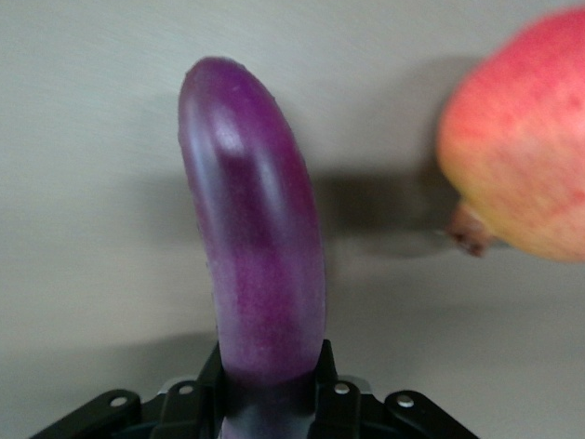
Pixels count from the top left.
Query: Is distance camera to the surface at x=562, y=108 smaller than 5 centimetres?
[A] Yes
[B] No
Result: [B]
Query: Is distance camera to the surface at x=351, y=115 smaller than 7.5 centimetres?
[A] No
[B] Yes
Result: [A]
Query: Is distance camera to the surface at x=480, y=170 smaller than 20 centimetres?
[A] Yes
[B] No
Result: [A]
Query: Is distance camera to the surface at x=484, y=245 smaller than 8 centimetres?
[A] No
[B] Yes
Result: [A]
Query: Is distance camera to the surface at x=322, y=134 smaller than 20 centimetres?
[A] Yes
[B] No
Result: [A]
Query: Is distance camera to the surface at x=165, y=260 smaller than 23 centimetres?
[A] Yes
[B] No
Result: [A]
